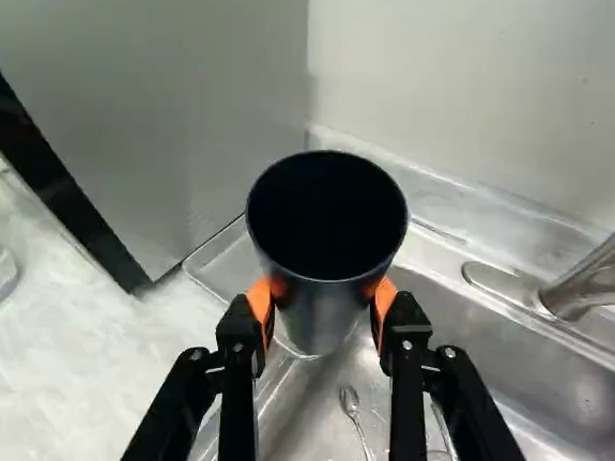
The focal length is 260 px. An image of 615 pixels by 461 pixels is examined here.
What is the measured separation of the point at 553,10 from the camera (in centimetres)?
26.7

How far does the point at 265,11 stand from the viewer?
305mm

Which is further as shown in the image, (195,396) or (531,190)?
(531,190)

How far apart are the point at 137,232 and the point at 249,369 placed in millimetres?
252

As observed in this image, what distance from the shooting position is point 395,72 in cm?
39.6

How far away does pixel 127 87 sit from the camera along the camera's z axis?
0.227 m

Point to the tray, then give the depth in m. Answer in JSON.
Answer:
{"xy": [216, 271], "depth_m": 0.390}

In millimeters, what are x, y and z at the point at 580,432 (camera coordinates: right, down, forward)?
(443, 329, 368)

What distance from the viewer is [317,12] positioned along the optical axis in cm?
40.9

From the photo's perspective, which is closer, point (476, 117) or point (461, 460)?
point (461, 460)

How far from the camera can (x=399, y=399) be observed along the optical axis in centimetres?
9.7

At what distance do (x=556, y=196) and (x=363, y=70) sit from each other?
0.357 meters

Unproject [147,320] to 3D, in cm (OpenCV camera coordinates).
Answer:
(-20.8, 11.7, 33.7)

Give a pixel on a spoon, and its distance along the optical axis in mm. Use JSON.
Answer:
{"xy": [351, 401], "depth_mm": 444}

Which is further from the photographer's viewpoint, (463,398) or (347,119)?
(347,119)

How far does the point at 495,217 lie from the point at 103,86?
1.710 ft

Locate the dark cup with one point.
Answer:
(319,310)

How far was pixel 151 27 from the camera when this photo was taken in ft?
0.726

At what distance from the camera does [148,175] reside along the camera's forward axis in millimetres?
276

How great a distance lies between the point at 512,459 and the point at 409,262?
0.355 m
